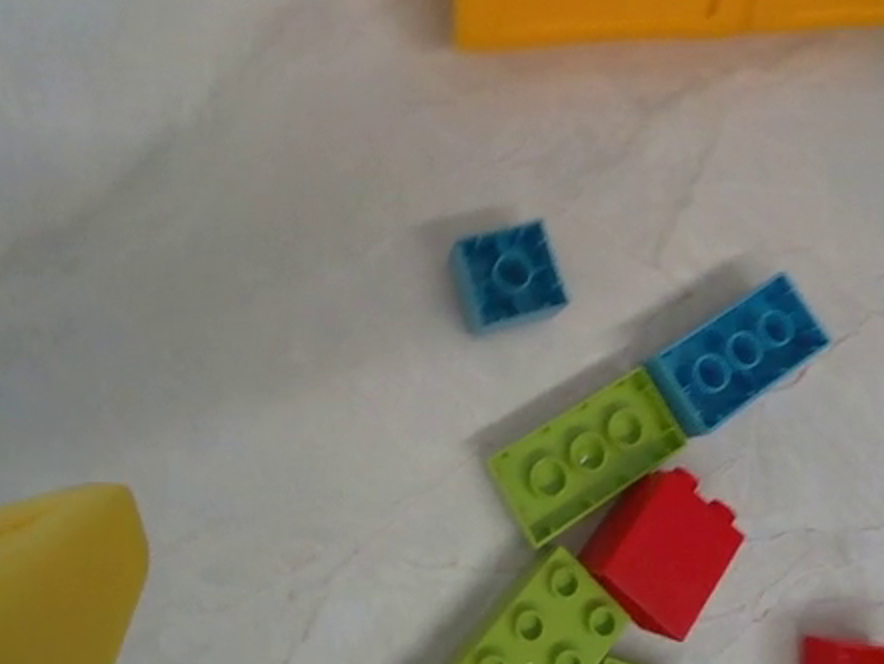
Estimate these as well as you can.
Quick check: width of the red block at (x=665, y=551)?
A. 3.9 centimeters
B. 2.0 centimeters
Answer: A
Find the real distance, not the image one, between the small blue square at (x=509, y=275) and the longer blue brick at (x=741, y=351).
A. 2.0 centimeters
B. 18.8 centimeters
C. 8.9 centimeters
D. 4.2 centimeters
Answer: C
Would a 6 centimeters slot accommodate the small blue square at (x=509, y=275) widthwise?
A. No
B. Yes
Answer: B
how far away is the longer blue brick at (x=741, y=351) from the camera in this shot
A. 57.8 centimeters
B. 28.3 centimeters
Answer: B
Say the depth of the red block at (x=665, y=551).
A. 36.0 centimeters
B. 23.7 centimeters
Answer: B
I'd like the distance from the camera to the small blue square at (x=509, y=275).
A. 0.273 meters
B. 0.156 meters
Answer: A
